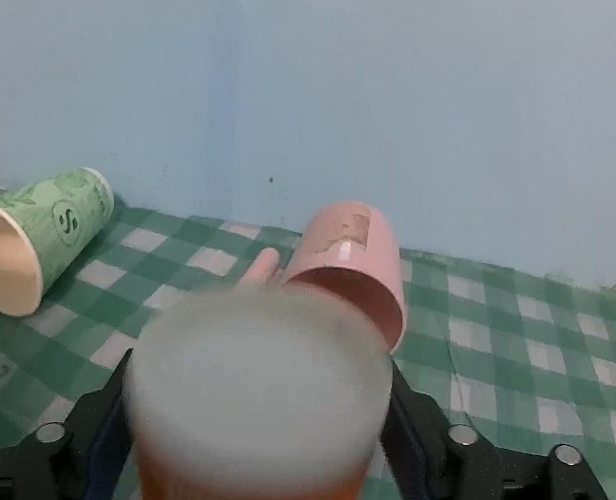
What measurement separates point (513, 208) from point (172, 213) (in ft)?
1.041

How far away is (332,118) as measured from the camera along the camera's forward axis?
0.297 metres

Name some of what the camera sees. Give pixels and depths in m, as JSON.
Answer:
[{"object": "green cup", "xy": [34, 238], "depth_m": 0.192}, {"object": "orange cup", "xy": [248, 493], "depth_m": 0.063}, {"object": "pink mug", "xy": [352, 266], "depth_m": 0.186}, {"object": "counter", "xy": [557, 373], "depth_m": 0.232}]

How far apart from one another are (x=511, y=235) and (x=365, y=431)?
0.305m

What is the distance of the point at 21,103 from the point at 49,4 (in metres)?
0.121

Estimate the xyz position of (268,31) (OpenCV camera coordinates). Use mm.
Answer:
(-26, -170, 268)

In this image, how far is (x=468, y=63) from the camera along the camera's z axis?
0.256 m

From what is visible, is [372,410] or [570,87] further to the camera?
[570,87]

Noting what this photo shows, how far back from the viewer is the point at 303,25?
26.2 centimetres

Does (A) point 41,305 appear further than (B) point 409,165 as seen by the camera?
No

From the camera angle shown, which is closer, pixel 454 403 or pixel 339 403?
pixel 339 403

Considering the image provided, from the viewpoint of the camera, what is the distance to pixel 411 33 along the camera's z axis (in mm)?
253

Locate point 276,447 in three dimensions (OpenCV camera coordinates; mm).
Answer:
(-5, 37, 67)

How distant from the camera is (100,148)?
0.338 meters

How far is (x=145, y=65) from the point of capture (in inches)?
11.46

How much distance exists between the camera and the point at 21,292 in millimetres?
210

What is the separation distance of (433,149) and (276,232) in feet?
0.508

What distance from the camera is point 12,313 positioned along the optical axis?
207 millimetres
